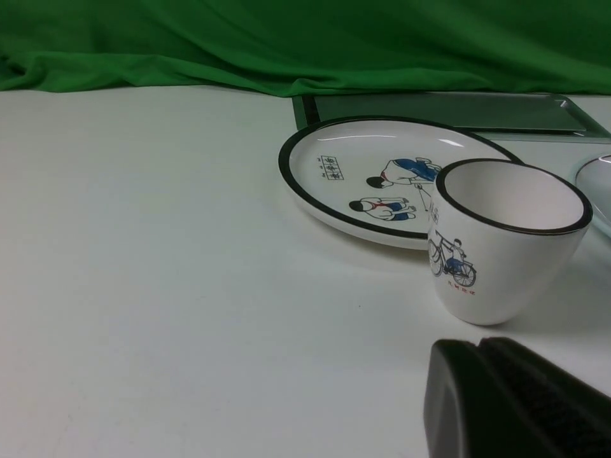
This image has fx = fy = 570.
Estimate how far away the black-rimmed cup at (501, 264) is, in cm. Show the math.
Physical size ≈ 9.1 cm
Endpoints: (491, 324), (519, 163)
Size in pixels = √((519 − 491)² + (324 − 163)²) = 163 px
Distance from the camera = focal length × physical size / size in pixels = 570 × 9.1 / 163 = 31.8 cm
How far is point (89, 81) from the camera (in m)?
0.59
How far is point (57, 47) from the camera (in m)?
0.61
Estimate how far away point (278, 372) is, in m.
0.29
